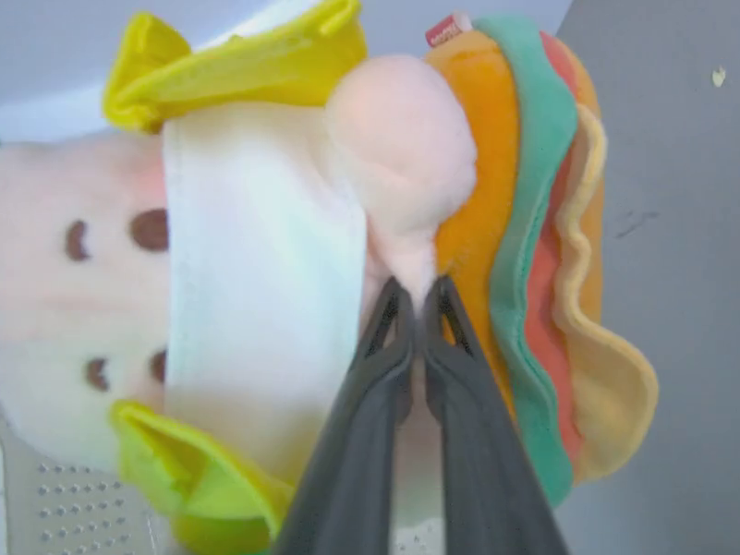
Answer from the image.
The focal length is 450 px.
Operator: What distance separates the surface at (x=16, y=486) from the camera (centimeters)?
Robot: approximately 26.7 centimeters
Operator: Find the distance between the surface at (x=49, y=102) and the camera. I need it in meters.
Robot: approximately 0.235 meters
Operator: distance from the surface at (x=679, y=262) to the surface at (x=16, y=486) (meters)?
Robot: approximately 0.630 meters
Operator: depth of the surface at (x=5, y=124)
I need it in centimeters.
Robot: approximately 23.8 centimeters
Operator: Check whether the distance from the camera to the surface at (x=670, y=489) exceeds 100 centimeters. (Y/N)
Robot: N
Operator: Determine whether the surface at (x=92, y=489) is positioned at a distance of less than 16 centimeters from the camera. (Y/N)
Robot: N
